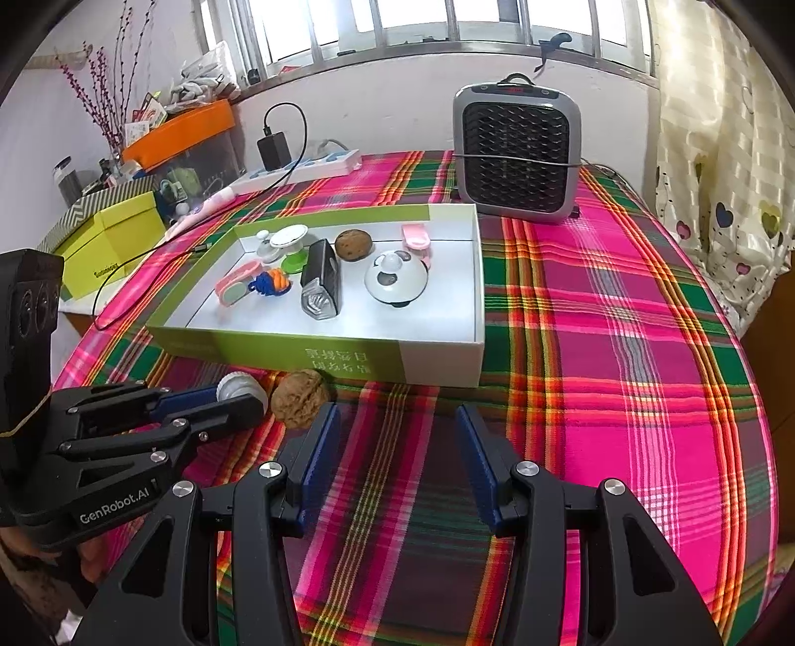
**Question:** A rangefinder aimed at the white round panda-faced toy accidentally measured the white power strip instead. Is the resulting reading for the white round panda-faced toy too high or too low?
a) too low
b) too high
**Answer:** b)

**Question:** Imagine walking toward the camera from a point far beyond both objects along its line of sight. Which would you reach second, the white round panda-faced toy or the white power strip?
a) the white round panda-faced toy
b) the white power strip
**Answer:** a)

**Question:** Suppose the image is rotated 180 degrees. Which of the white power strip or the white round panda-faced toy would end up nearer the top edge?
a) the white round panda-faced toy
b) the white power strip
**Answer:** a)

